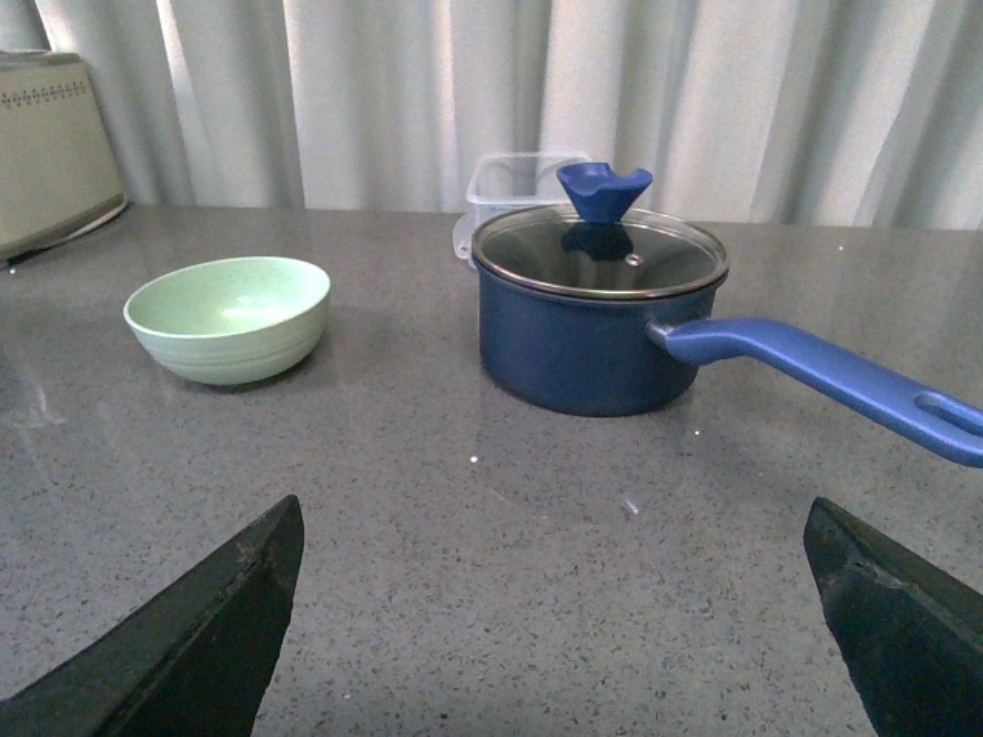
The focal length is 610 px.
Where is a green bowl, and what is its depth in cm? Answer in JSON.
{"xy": [251, 333], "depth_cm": 37.1}
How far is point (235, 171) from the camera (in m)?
0.780
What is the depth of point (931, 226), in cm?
77.4
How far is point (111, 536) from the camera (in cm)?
30.1
